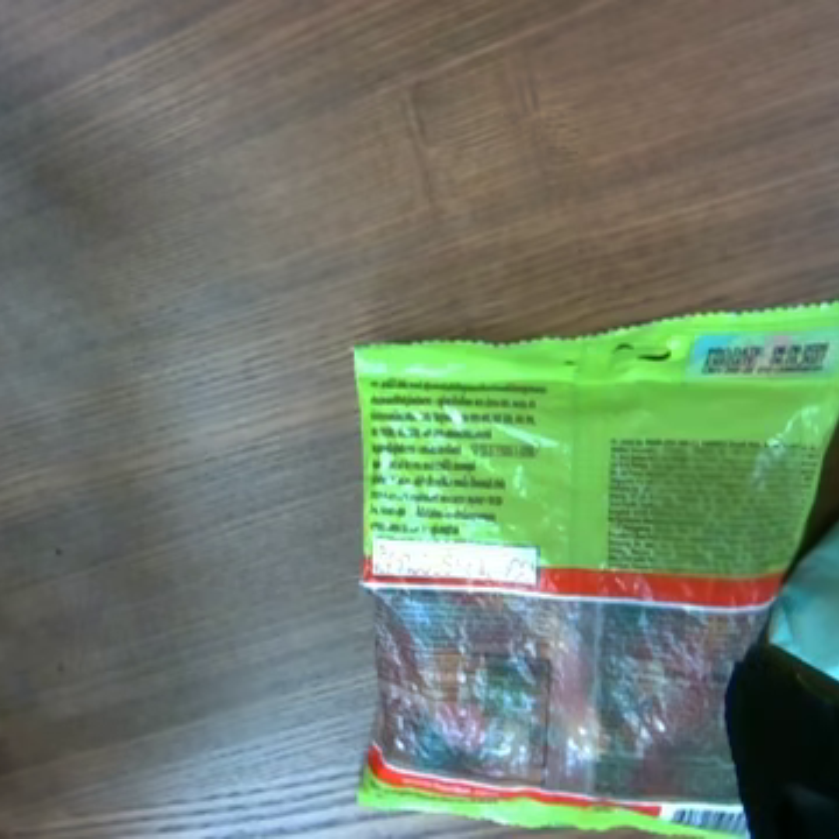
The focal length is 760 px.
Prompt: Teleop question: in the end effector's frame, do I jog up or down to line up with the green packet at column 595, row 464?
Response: down

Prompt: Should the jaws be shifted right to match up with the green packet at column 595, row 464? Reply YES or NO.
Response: YES

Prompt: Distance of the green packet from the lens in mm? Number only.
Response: 218

